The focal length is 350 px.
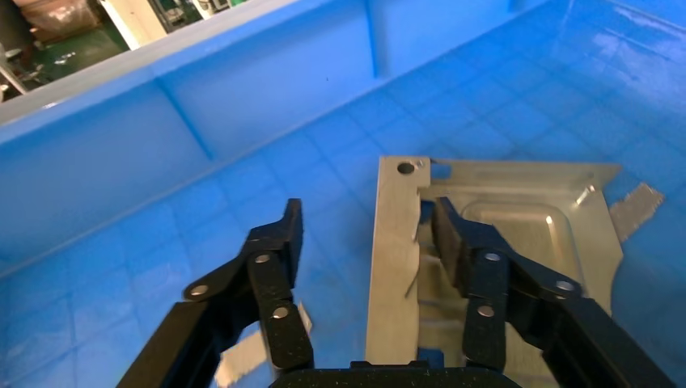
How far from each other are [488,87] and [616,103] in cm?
9.5

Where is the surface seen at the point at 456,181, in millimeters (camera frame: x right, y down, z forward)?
(73, -11, 227)

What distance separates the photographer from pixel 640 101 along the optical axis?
0.27 meters

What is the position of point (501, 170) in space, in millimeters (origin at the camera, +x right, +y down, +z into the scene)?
(98, -18, 218)

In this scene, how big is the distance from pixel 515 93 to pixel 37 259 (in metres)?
0.40

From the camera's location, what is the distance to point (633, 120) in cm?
25.8

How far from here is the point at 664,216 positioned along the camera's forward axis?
0.698 feet

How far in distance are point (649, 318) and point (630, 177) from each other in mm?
96

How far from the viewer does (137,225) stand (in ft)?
0.87

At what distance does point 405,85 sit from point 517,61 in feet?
0.34

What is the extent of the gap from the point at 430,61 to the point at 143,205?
28.0 cm

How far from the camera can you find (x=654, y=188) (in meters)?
0.22

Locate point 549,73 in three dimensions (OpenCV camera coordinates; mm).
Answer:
(176, -107, 299)

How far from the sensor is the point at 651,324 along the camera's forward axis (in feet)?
0.59

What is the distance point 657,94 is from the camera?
268mm

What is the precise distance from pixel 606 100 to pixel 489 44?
11.4 cm

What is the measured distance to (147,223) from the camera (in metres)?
0.27

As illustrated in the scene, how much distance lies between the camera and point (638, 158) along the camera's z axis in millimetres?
238
